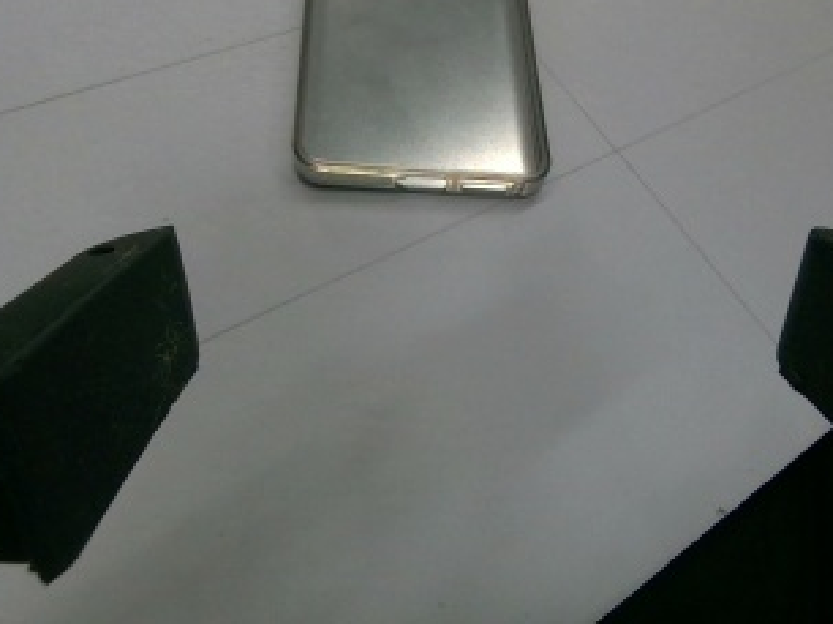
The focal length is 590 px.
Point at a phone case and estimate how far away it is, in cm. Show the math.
Location: (417, 91)
Endpoints: (300, 83), (537, 83)
Apparent span = 537 - 300 = 237 px
True span ≈ 8.2 cm
Distance from the camera = focal length × true span / apparent span = 590 × 8.2 / 237 = 20.4 cm
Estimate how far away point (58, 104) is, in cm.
17.8
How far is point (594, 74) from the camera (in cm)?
22.0
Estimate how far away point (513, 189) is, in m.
0.188
